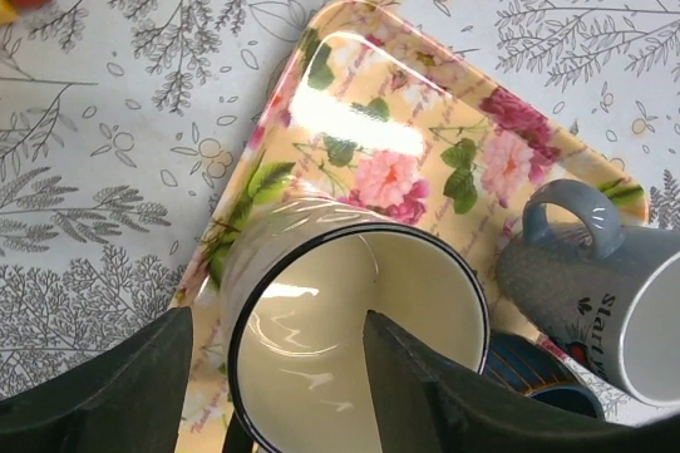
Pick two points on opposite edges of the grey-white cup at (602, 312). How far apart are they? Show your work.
Actual size ≈ 6.0 cm
Edges: (579, 362), (644, 227)
Size in pixels = sqrt((644 - 579)^2 + (362 - 227)^2) = 150 px
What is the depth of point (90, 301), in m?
0.227
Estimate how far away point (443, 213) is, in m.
0.248
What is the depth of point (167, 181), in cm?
21.9
